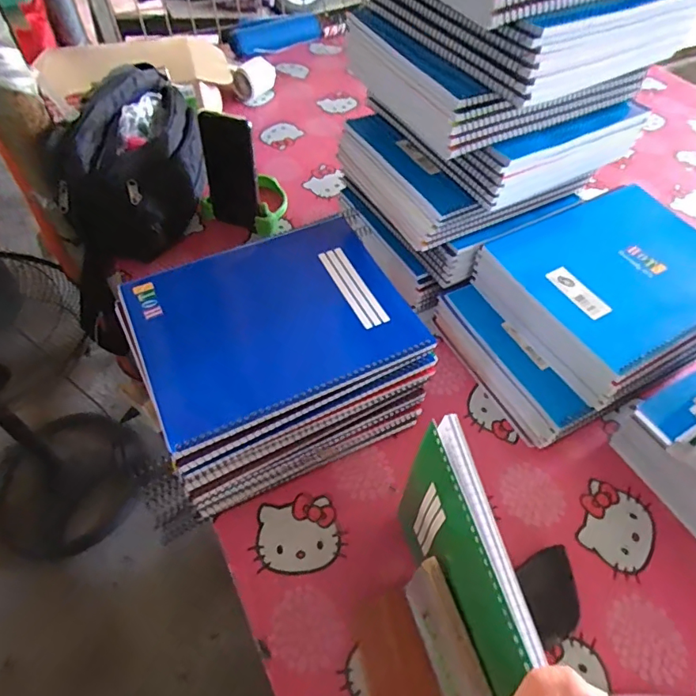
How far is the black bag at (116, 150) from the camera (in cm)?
67.0
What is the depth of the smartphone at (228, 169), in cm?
66.3
